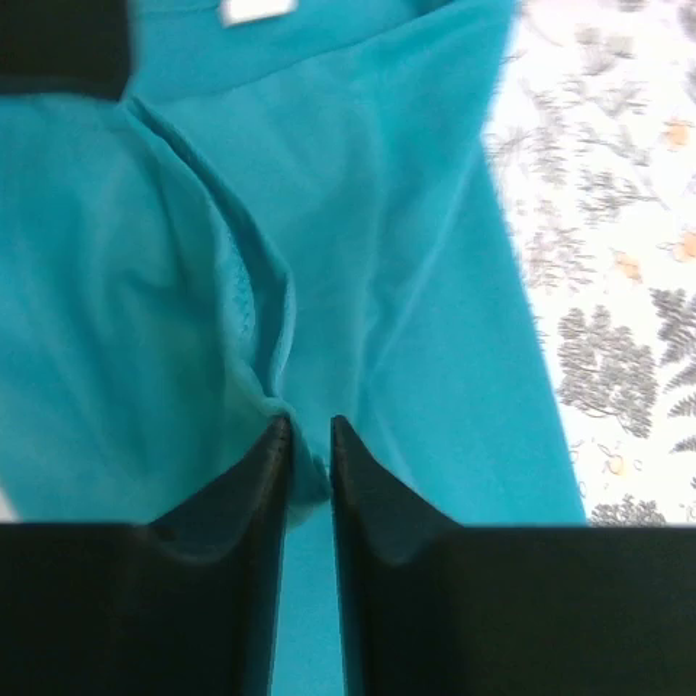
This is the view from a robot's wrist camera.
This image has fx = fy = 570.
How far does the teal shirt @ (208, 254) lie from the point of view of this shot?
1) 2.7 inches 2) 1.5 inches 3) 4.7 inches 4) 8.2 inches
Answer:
4) 8.2 inches
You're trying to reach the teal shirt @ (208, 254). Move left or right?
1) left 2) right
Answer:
1) left
